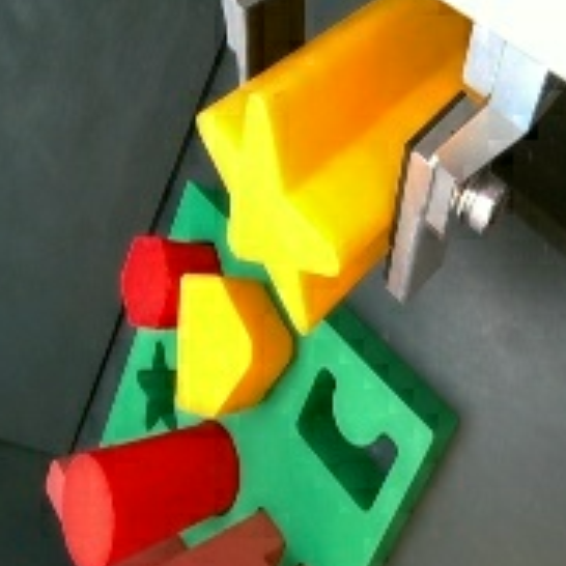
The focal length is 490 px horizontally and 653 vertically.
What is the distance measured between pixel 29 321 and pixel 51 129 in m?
0.15

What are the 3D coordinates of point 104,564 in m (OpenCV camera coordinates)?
(-0.096, 0.114, 0.263)

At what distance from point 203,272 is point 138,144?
0.496ft

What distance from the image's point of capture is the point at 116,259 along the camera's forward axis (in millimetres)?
473

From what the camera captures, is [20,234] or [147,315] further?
[20,234]

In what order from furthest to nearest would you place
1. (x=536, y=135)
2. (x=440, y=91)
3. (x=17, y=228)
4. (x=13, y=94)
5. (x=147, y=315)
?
(x=17, y=228), (x=13, y=94), (x=147, y=315), (x=536, y=135), (x=440, y=91)

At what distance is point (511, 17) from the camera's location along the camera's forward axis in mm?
68

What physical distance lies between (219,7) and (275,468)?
0.28m

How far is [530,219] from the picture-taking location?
0.25 meters

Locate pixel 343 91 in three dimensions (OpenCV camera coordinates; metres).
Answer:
(0.016, -0.038, 0.128)

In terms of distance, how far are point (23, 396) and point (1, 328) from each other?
2.41 inches

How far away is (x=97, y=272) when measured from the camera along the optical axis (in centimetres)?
47.5

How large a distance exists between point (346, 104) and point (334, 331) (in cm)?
18.1

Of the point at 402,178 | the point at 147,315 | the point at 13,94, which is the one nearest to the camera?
the point at 402,178

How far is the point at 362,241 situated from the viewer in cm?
12.2

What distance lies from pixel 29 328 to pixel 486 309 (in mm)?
420

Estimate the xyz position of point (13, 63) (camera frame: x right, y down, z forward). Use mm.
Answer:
(-220, -135, 408)

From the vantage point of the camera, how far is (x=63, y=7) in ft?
1.31

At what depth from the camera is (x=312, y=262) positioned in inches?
4.87

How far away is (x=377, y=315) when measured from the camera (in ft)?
1.11

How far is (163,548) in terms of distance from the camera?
0.36 m

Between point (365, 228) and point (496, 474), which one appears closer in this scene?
point (365, 228)
